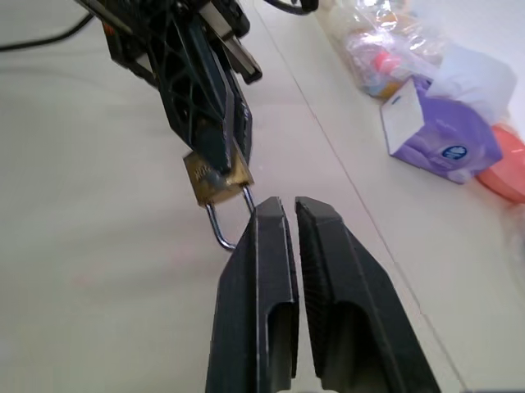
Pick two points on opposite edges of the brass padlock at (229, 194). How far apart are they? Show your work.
Physical span ≈ 2.3 cm
Edge pixels: (200, 205), (249, 187)
Apparent span = √((249 − 200)² + (205 − 187)²) = 52 px
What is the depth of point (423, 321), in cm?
26.6
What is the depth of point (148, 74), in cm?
16.5
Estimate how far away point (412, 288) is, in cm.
28.1
